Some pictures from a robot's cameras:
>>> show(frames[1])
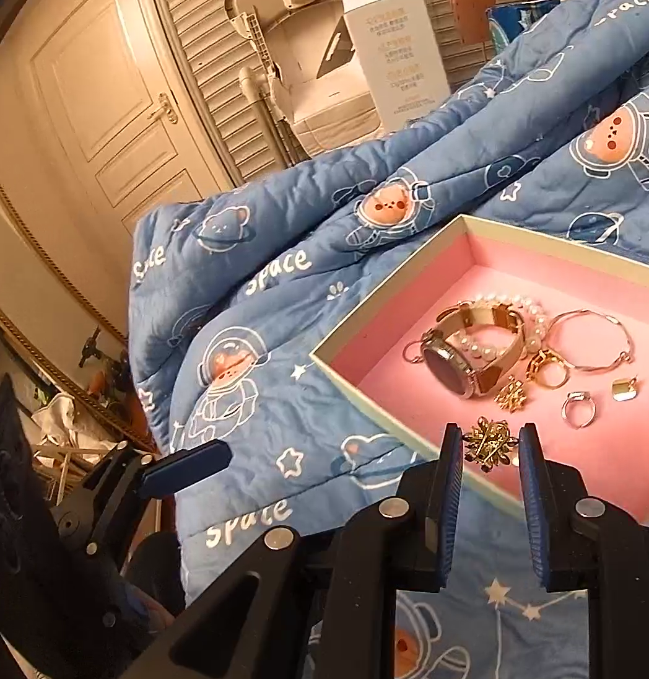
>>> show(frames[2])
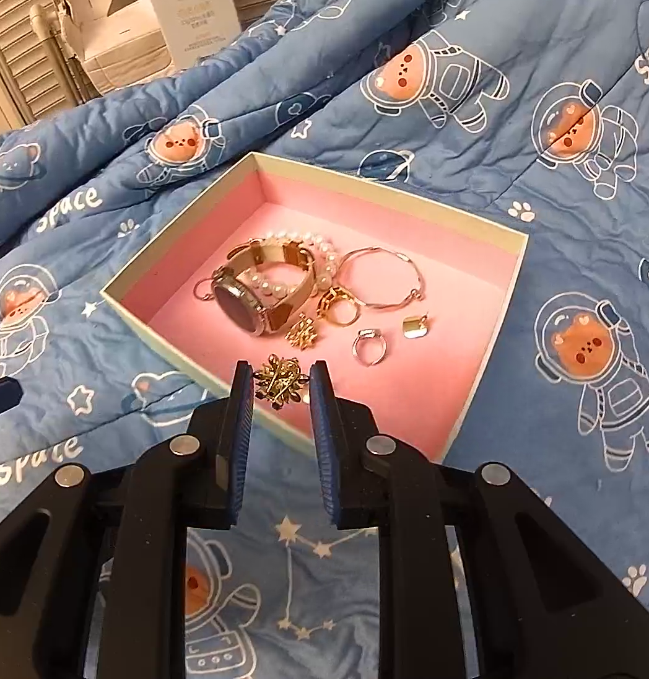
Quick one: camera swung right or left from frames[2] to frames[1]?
left

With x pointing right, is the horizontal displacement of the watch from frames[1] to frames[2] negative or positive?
negative

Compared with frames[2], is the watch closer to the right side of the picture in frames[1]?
yes

